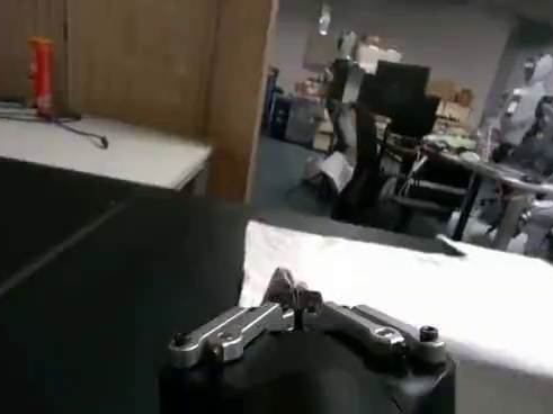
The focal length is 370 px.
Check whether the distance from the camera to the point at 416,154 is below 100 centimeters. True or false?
false
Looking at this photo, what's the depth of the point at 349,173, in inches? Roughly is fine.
approximately 145 inches
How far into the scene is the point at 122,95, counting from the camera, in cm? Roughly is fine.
approximately 138 centimeters
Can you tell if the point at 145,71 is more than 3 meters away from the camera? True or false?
false
